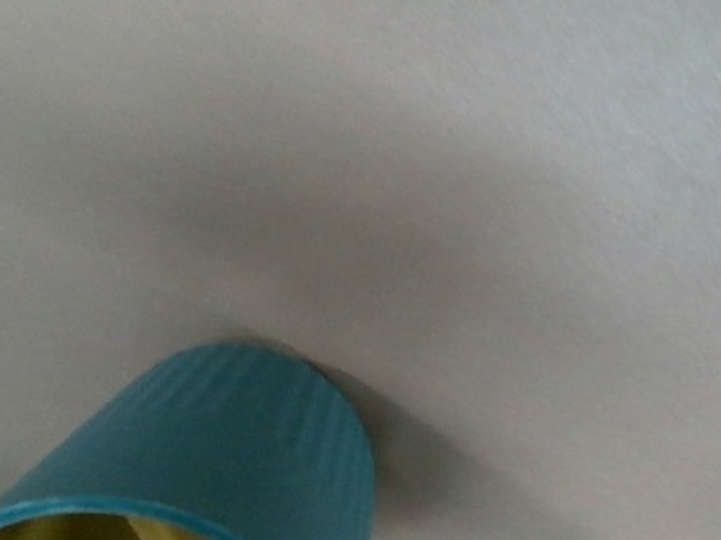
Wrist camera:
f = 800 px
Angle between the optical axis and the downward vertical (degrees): 13°
